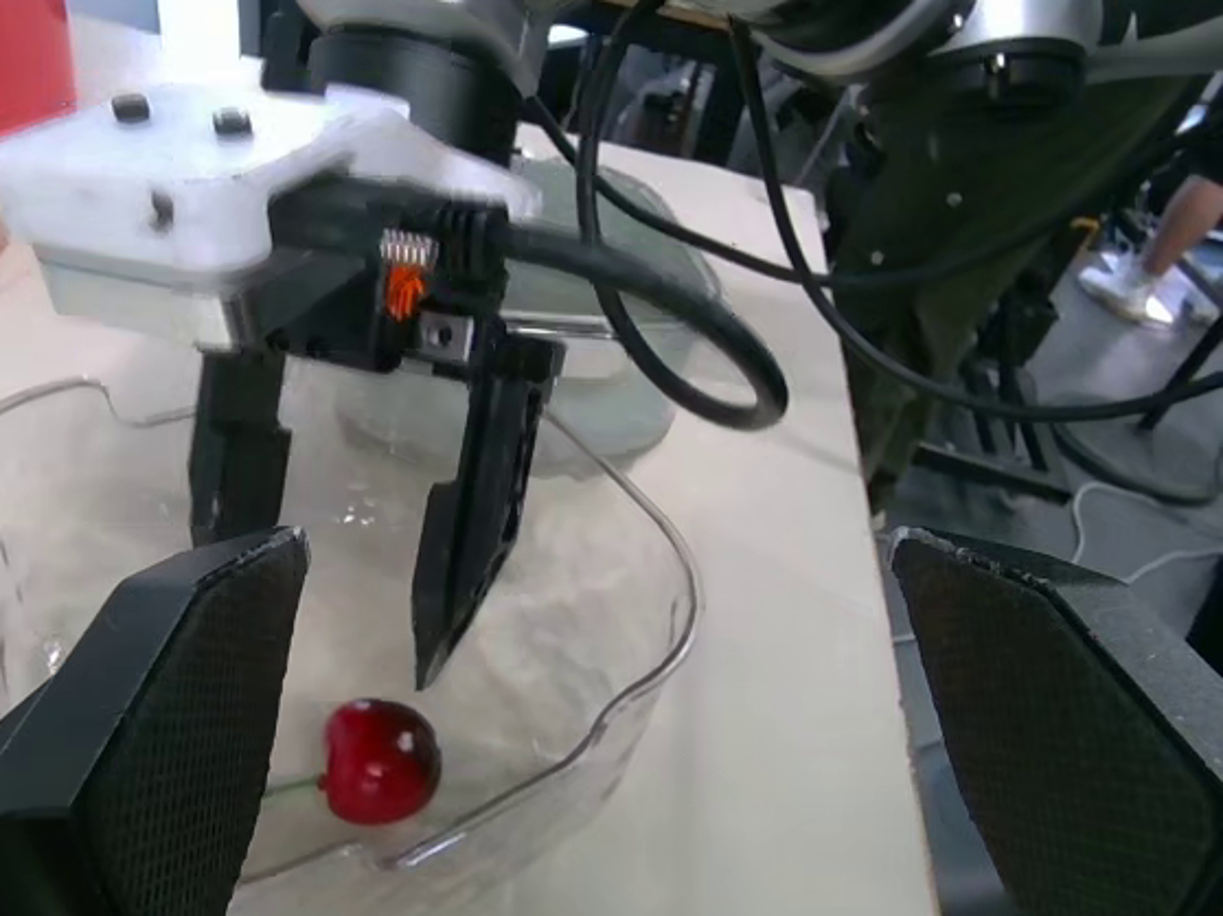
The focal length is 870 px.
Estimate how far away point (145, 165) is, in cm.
11.7
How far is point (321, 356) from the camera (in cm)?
19.5
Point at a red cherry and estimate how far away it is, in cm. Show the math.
Location: (378, 781)
Endpoints: (373, 824), (388, 702)
Size in the image = sqrt((388 - 373)**2 + (824 - 702)**2) = 123 px
Physical size ~ 3.0 cm
Depth = focal length * physical size / size in the image = 870 * 3.0 / 123 = 21.2 cm
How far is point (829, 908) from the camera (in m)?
0.234
